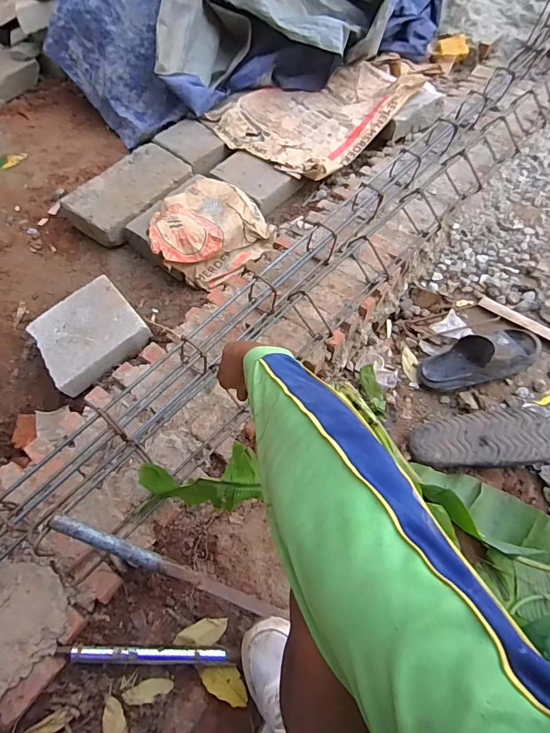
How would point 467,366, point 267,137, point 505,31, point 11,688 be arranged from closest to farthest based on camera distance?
point 11,688
point 467,366
point 267,137
point 505,31

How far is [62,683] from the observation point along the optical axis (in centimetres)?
60.6

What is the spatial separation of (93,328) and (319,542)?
831mm

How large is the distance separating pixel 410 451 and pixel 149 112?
1.32 metres

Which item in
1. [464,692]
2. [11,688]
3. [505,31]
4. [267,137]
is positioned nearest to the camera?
[464,692]

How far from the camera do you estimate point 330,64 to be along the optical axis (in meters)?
1.34

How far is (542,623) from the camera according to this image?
2.291ft

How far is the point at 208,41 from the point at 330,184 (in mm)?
628

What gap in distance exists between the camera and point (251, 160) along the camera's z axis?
123.6 centimetres

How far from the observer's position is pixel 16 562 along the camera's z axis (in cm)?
65.1

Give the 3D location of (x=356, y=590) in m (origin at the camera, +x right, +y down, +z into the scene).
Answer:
(0.044, 0.121, 0.226)

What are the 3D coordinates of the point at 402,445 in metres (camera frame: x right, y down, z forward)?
(0.271, 0.170, 0.908)

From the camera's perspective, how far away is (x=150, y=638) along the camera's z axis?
66.5 cm

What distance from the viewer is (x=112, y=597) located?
670 mm

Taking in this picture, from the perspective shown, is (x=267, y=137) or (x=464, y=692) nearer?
(x=464, y=692)

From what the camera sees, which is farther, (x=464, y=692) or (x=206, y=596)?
(x=206, y=596)

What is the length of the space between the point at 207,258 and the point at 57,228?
481 millimetres

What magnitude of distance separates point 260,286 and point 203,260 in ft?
0.54

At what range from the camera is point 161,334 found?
3.169 ft

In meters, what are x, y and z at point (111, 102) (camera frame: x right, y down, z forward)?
(-0.532, -0.854, 1.324)

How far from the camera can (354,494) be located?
0.27 m

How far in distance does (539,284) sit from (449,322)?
0.932 feet

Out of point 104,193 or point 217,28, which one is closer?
point 104,193
